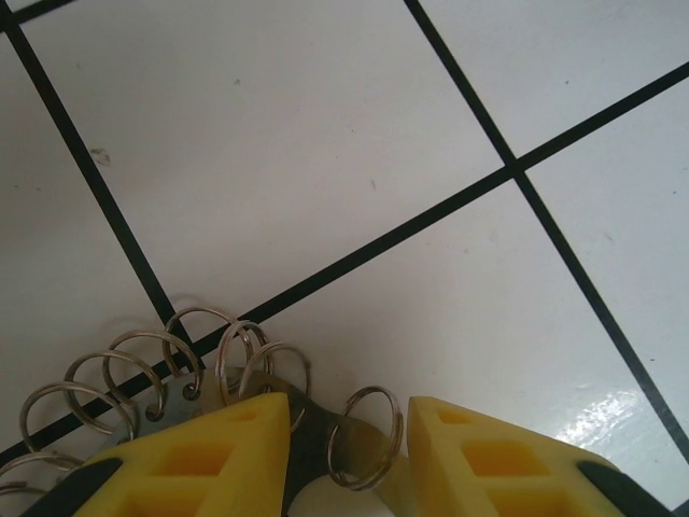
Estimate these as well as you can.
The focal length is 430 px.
the surface at (x=71, y=134) depth from viewpoint - 4 inches.
camera range to the surface at (x=195, y=401) - 4 inches.
the surface at (x=634, y=473) camera range - 4 inches.
